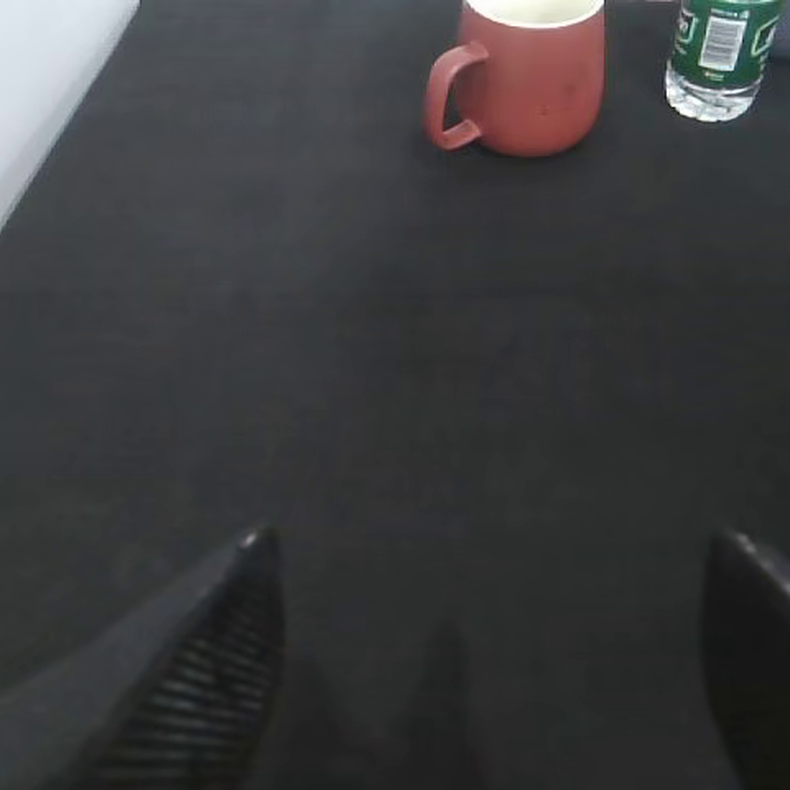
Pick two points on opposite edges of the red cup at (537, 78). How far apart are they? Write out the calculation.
Physical span ≈ 10.3 cm
Opposite edges: (430, 78), (603, 78)
Apparent span = 603 - 430 = 173 px
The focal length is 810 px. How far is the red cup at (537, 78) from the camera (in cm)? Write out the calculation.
Distance = focal length × physical span / apparent span = 810 × 10.3 / 173 = 48.2 cm
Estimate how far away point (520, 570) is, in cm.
30.7
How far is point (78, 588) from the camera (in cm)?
30.2
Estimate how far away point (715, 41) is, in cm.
47.8
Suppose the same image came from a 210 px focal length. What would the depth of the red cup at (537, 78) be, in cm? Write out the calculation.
Distance = focal length × physical span / apparent span = 210 × 10.3 / 173 = 12.5 cm
